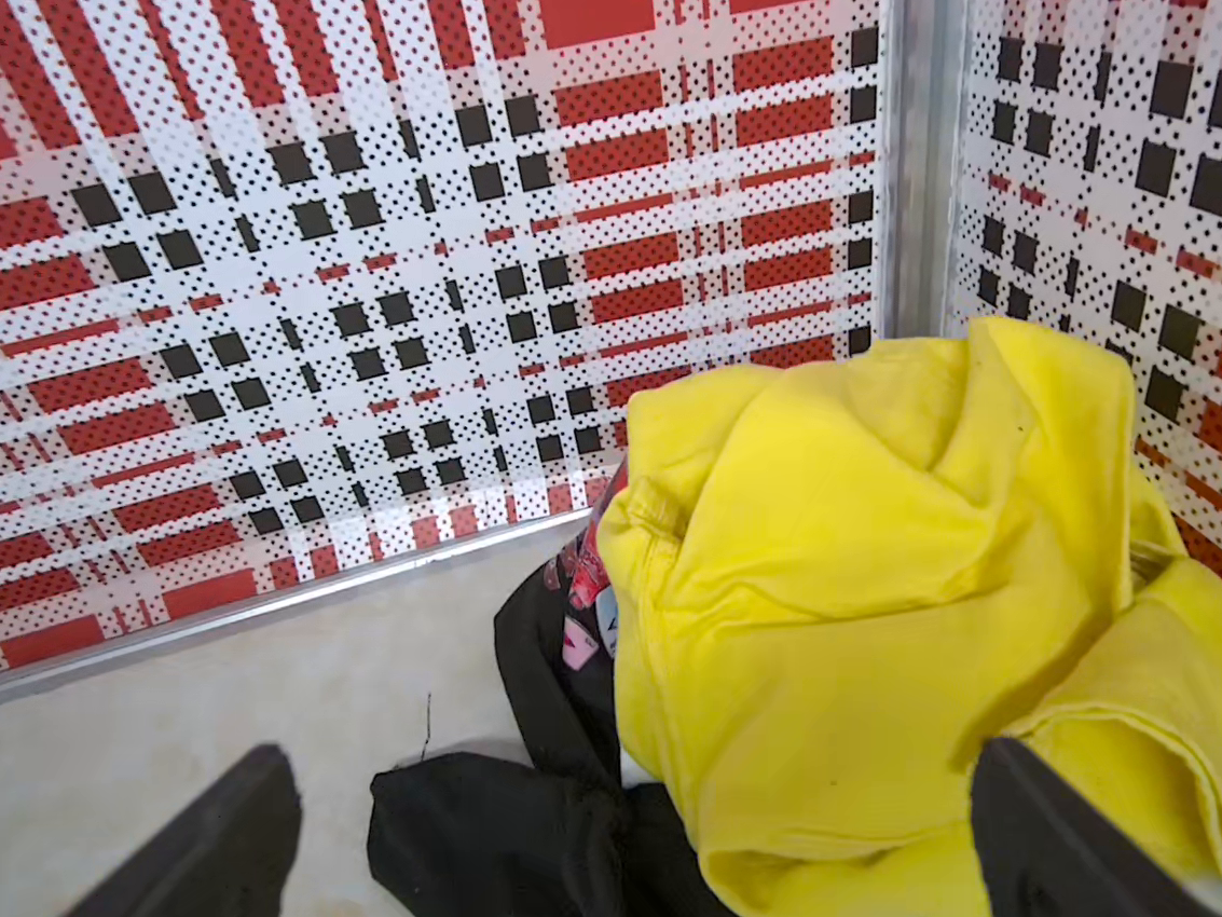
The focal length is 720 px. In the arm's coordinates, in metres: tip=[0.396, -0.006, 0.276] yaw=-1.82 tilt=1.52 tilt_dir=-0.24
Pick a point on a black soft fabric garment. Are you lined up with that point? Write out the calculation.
Black soft fabric garment: pixel (539, 866)
Spot straight below the gripper: below the image
Gap right in the image ≈ -0.083 m
Gap up in the image ≈ 0.128 m
Image right, in the arm's axes = (cos(yaw), sin(yaw)) = (cos(-1.82), sin(-1.82)) = (-0.247, -0.969)
Image up, in the arm's axes = (-sin(yaw), cos(yaw)) = (0.969, -0.247)
Move = gap right × image right + gap up × image up = -0.083 × (-0.247, -0.969) + 0.128 × (0.969, -0.247) = (0.145, 0.049) m
Target = tip + move = (0.396, -0.006) + (0.145, 0.049) = (0.541, 0.043) m
Length of the move = √(0.145² + 0.049²) = 0.153 m
Lined up (within 0.02 m)? 0.153 ≥ 0.02, so no
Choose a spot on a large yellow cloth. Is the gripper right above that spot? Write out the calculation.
Large yellow cloth: pixel (892, 530)
Spot straight below the gripper: below the image
Gap right in the image ≈ 0.092 m
Gap up in the image ≈ 0.183 m
Image right, in the arm's axes = (cos(yaw), sin(yaw)) = (cos(-1.82), sin(-1.82)) = (-0.247, -0.969)
Image up, in the arm's axes = (-sin(yaw), cos(yaw)) = (0.969, -0.247)
Move = gap right × image right + gap up × image up = 0.092 × (-0.247, -0.969) + 0.183 × (0.969, -0.247) = (0.155, -0.134) m
Target = tip + move = (0.396, -0.006) + (0.155, -0.134) = (0.551, -0.140) m
Length of the move = √(0.155² + (-0.134)²) = 0.205 m
Lined up (within 0.02 m)? 0.205 ≥ 0.02, so no
